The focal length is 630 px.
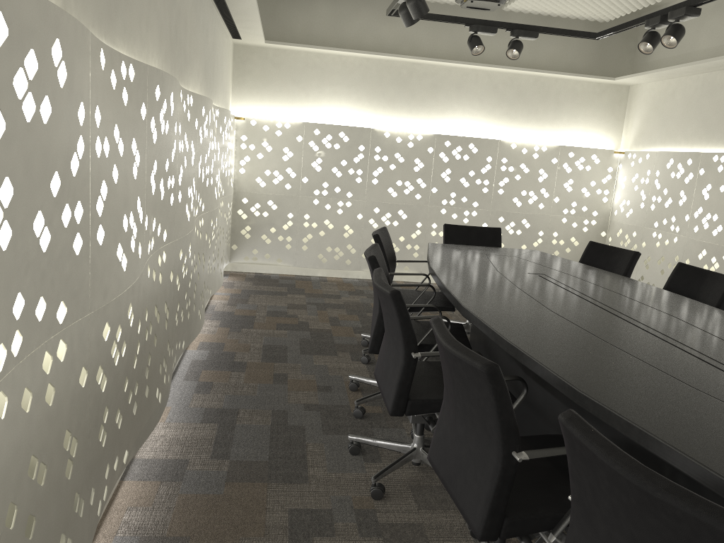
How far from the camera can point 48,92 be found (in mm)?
1141

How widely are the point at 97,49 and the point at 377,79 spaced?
174 inches

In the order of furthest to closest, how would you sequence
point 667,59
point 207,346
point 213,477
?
point 667,59, point 207,346, point 213,477

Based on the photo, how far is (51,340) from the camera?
1.32m

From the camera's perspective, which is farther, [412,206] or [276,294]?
[412,206]

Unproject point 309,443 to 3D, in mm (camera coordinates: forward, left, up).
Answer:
(2585, 217, -710)

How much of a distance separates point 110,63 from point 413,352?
49.8 inches

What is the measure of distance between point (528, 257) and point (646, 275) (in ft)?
6.99

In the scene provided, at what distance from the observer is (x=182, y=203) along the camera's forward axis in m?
2.78

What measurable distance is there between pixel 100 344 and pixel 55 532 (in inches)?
17.8

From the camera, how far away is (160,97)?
214 centimetres

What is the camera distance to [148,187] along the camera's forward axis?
82.2 inches

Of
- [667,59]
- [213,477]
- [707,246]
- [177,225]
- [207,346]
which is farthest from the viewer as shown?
[667,59]

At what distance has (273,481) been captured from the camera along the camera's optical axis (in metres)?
2.28

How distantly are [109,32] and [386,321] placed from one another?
1.27 meters

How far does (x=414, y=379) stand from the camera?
2.35 metres

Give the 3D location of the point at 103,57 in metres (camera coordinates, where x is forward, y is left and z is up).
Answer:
(1.57, 0.65, 0.53)

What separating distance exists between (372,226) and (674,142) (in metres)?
2.65

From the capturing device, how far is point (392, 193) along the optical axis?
5730 millimetres

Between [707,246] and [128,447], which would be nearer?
[128,447]

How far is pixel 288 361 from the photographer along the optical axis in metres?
3.54

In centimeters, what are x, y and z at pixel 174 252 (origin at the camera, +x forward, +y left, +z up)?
(269, 80, 8)

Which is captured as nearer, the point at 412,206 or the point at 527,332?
the point at 527,332
